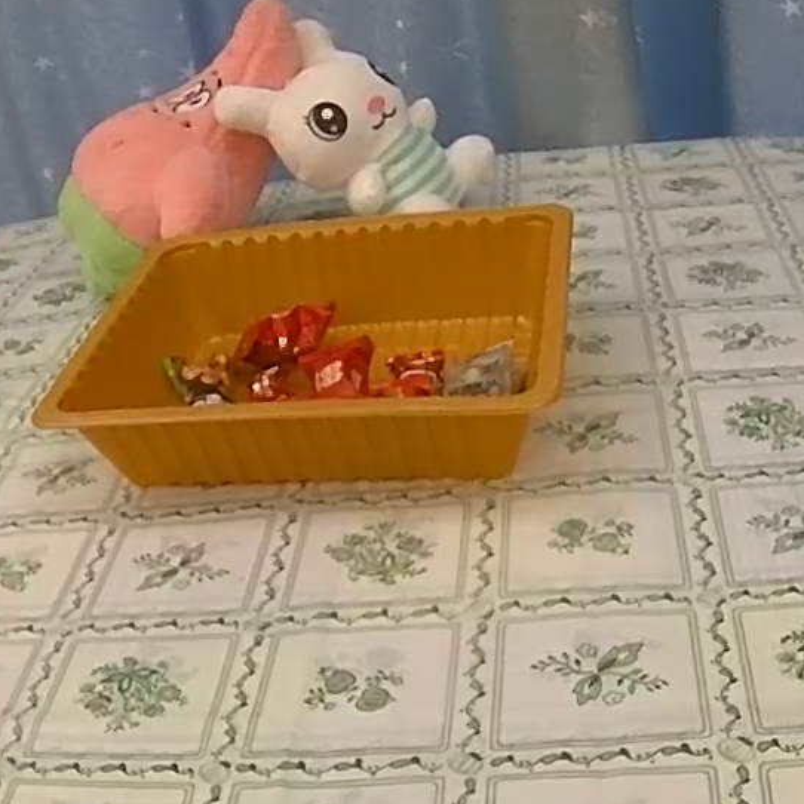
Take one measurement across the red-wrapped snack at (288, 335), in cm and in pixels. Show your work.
True span ≈ 6.1 cm
Edge pixels: (236, 353), (331, 321)
Span in pixels = √((331 − 236)² + (353 − 321)²) = 100 px
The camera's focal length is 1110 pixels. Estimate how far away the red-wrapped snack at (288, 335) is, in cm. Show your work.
Distance = focal length × true span / span in pixels = 1110 × 6.1 / 100 = 67.7 cm
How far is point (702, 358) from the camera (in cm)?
61.2
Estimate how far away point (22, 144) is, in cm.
117.7
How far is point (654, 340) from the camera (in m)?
0.63
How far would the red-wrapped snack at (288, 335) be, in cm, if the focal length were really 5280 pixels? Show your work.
Distance = focal length × true span / span in pixels = 5280 × 6.1 / 100 = 322.1 cm
